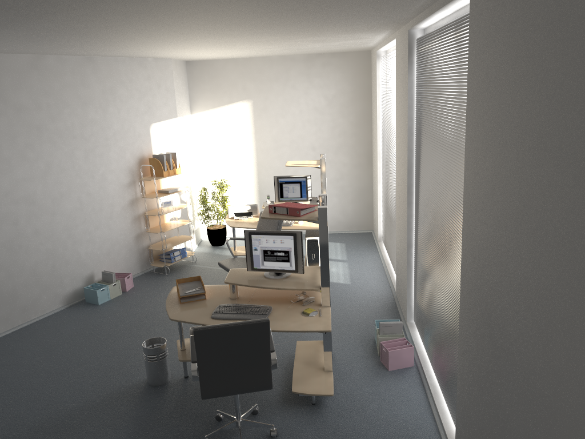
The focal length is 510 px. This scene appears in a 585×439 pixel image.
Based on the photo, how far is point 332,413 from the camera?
3966 millimetres

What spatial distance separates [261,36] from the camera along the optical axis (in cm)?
503

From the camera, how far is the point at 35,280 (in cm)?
590

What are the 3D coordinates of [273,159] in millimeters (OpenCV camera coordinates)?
(-324, -1010, 8568)

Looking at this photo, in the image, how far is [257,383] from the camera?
3446 millimetres

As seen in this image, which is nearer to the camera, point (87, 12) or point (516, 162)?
point (516, 162)

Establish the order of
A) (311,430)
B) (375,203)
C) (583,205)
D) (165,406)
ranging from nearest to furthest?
(583,205) → (311,430) → (165,406) → (375,203)

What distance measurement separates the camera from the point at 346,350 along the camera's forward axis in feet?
16.1

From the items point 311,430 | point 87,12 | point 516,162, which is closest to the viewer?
point 516,162

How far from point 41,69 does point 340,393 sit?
4772 mm

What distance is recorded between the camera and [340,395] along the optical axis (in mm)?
4185

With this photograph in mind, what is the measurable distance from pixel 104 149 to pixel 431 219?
4.41 meters

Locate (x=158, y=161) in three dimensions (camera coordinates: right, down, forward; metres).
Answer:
(-1.85, -0.80, 7.00)

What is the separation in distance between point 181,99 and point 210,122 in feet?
2.33

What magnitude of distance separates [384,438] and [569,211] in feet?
8.46

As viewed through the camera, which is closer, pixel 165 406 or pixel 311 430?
pixel 311 430

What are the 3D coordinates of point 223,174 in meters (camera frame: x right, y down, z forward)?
(-1.18, -0.78, 8.68)

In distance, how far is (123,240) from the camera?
6980 mm

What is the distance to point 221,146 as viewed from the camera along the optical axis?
8.56 metres

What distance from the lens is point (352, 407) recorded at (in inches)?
158

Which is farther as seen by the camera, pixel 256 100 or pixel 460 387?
pixel 256 100

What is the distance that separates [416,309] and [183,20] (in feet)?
11.2

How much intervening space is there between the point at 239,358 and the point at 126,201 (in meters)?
4.26
